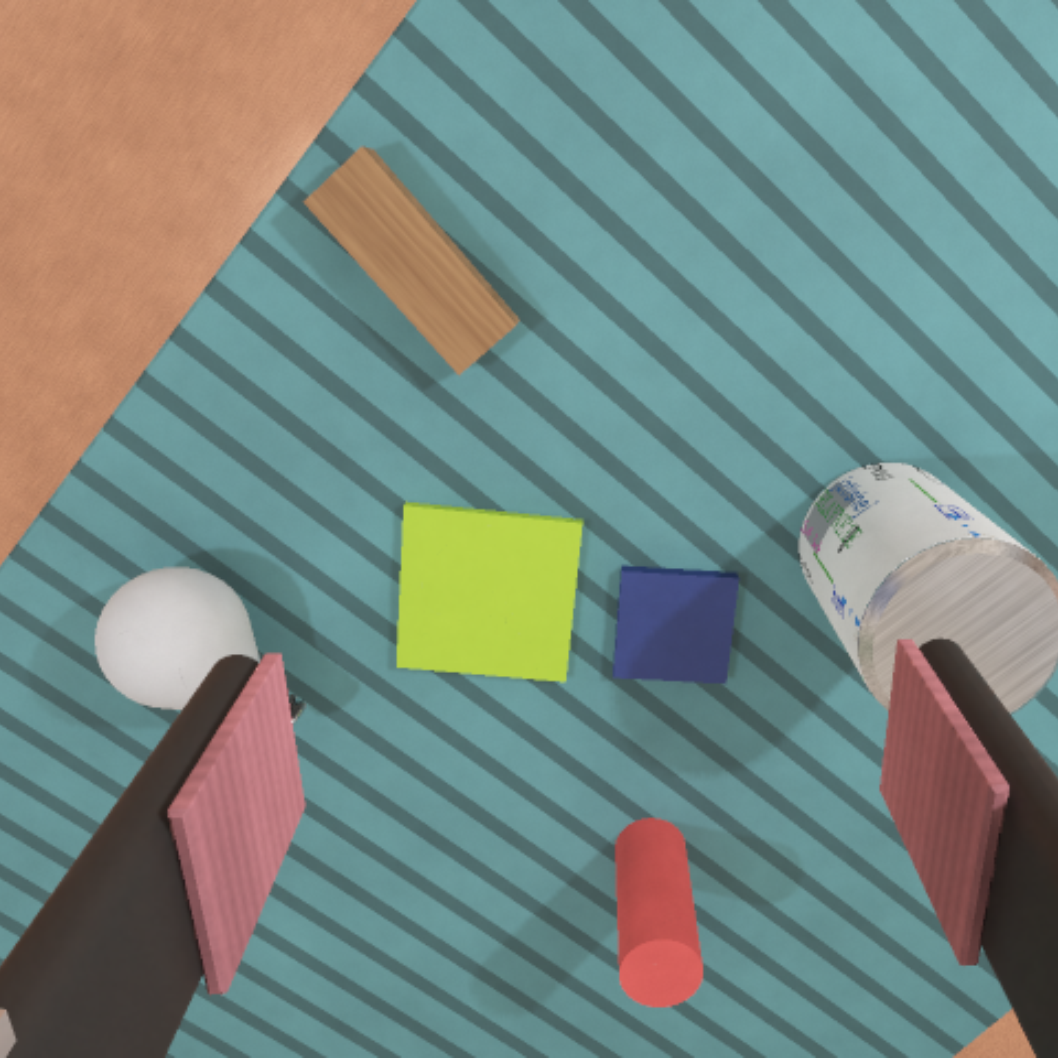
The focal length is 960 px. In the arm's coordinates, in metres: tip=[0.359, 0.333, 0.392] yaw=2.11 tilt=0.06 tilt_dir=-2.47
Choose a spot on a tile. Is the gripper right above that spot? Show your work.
Tile: pixel (486, 591)
Where the gripper would land: (594, 361)
Error right in the picture ~ -0.050 m
Error up in the picture ~ -0.102 m
Picture right, in the arm's axes = (cos(yaw), sin(yaw)) = (cos(2.11), sin(2.11)) = (-0.513, 0.858)
Picture up, in the arm's axes = (-sin(yaw), cos(yaw)) = (-0.858, -0.513)
Move = error right * picture right + error up * picture up = -0.050 * (-0.513, 0.858) + (-0.102) * (-0.858, -0.513) = (0.113, 0.009) m
Target = tip + move = (0.359, 0.333) + (0.113, 0.009) = (0.472, 0.342) m
Length of the move = sqrt(0.113**2 + 0.009**2) = 0.113 m
Lined up (within 0.02 m)? 0.113 >= 0.02, so no
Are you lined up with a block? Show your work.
Block: pixel (411, 258)
Where the gripper would land: (594, 361)
Error right in the picture ~ -0.070 m
Error up in the picture ~ 0.042 m
Picture right, in the arm's axes = (cos(yaw), sin(yaw)) = (cos(2.11), sin(2.11)) = (-0.513, 0.858)
Picture up, in the arm's axes = (-sin(yaw), cos(yaw)) = (-0.858, -0.513)
Move = error right * picture right + error up * picture up = -0.070 * (-0.513, 0.858) + 0.042 * (-0.858, -0.513) = (0.000, -0.082) m
Target = tip + move = (0.359, 0.333) + (0.000, -0.082) = (0.359, 0.251) m
Length of the move = sqrt(0.000**2 + (-0.082)**2) = 0.082 m
Lined up (within 0.02 m)? 0.082 >= 0.02, so no
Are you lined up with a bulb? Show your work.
Bulb: pixel (173, 635)
Where the gripper would land: (594, 361)
Error right in the picture ~ -0.168 m
Error up in the picture ~ -0.099 m
Picture right, in the arm's axes = (cos(yaw), sin(yaw)) = (cos(2.11), sin(2.11)) = (-0.513, 0.858)
Picture up, in the arm's axes = (-sin(yaw), cos(yaw)) = (-0.858, -0.513)
Move = error right * picture right + error up * picture up = -0.168 * (-0.513, 0.858) + (-0.099) * (-0.858, -0.513) = (0.171, -0.093) m
Target = tip + move = (0.359, 0.333) + (0.171, -0.093) = (0.530, 0.240) m
Length of the move = sqrt(0.171**2 + (-0.093)**2) = 0.195 m
Lined up (within 0.02 m)? 0.195 >= 0.02, so no
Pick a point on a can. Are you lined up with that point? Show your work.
Can: pixel (931, 580)
Where the gripper would land: (594, 361)
Error right in the picture ~ 0.112 m
Error up in the picture ~ -0.058 m
Picture right, in the arm's axes = (cos(yaw), sin(yaw)) = (cos(2.11), sin(2.11)) = (-0.513, 0.858)
Picture up, in the arm's axes = (-sin(yaw), cos(yaw)) = (-0.858, -0.513)
Move = error right * picture right + error up * picture up = 0.112 * (-0.513, 0.858) + (-0.058) * (-0.858, -0.513) = (-0.008, 0.126) m
Target = tip + move = (0.359, 0.333) + (-0.008, 0.126) = (0.351, 0.459) m
Length of the move = sqrt((-0.008)**2 + 0.126**2) = 0.126 m
Lined up (within 0.02 m)? 0.126 >= 0.02, so no
